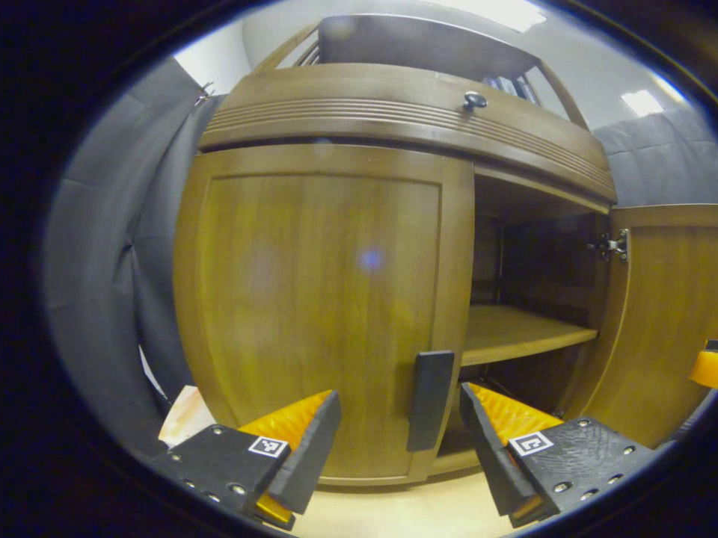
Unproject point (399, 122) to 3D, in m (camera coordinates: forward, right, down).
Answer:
(0.125, 0.021, -0.107)

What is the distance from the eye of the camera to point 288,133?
125mm

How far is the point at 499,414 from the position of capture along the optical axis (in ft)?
0.271

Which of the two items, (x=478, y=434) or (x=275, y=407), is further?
(x=275, y=407)

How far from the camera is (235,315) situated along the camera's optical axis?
0.133m

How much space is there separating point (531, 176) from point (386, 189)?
122 mm

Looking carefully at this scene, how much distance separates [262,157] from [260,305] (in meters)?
0.101

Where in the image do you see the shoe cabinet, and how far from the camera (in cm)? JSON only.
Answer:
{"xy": [398, 127], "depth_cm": 12.6}

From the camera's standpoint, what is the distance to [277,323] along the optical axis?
13.5 cm

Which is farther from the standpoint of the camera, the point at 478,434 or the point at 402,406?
the point at 402,406

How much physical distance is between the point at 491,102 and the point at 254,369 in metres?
0.287

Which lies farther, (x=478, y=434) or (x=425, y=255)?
(x=425, y=255)

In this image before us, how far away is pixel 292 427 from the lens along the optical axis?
0.088 m

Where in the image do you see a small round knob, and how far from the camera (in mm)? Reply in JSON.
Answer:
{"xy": [474, 99], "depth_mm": 116}

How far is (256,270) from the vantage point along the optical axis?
13.1 centimetres

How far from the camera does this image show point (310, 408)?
11.2cm

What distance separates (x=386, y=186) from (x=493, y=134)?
0.097 meters

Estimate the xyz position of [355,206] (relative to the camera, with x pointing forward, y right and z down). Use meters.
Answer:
(0.131, -0.003, -0.040)

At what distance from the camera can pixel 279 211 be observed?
129 mm
